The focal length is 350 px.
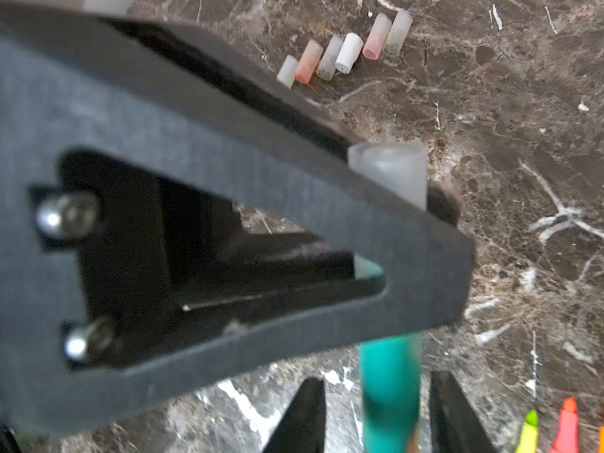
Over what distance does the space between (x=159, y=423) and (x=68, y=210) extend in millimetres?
308

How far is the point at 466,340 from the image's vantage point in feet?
0.71

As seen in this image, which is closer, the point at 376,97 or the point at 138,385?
the point at 138,385

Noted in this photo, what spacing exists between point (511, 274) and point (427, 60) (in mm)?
178

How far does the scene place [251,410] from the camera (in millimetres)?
283

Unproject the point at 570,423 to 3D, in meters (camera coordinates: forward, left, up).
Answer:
(0.173, -0.146, -0.101)

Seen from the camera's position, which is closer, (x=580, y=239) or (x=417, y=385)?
(x=417, y=385)

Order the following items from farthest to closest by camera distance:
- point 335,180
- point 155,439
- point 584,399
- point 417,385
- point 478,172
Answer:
point 155,439
point 478,172
point 584,399
point 417,385
point 335,180

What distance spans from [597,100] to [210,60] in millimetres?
263

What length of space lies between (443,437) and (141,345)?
0.06m

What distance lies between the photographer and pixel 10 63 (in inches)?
2.03

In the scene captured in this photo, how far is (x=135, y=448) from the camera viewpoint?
327 millimetres

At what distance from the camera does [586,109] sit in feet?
0.67

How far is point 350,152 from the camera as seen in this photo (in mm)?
70

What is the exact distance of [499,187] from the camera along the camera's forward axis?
22.5 centimetres

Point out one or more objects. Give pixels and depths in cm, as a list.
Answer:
- teal pen (390,424): 8.4 cm

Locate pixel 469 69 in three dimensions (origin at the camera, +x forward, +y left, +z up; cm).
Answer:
(25.5, -13.6, 11.9)

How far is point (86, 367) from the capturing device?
7.2cm
